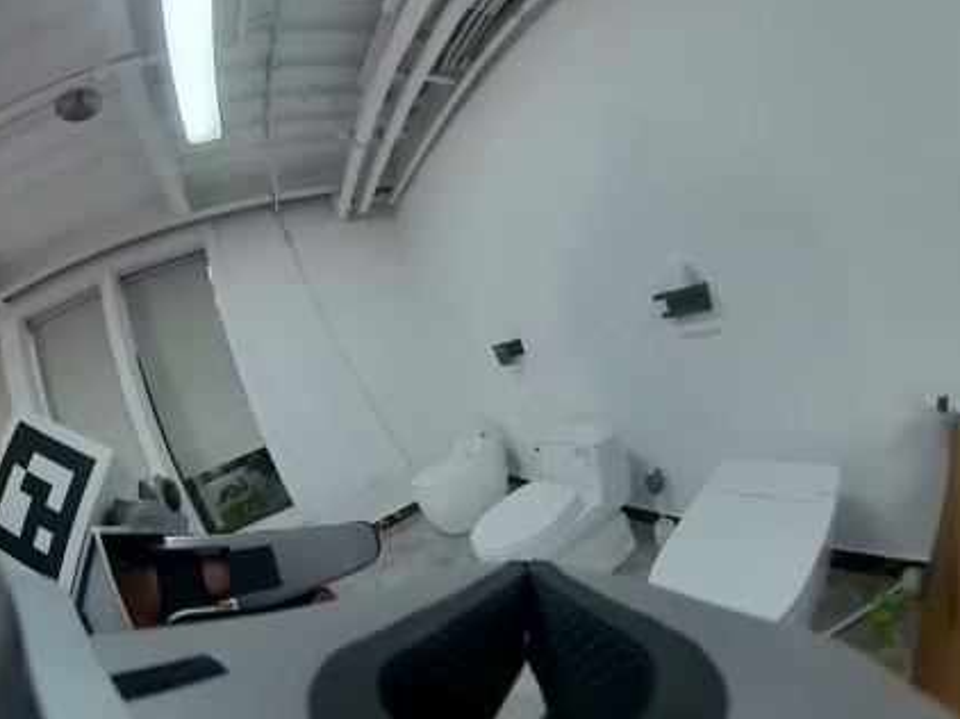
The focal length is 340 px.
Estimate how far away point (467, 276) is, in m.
2.18
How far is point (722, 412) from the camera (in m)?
1.18
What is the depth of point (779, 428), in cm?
102.4
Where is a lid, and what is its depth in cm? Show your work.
Location: (533, 513)
Opposite edges: (474, 543), (576, 492)
Size in the image = sqrt((576 - 474)^2 + (543 - 492)^2) = 114 px
True size: about 44.5 cm
Depth = focal length * true size / size in the image = 340 * 44.5 / 114 = 132.7 cm
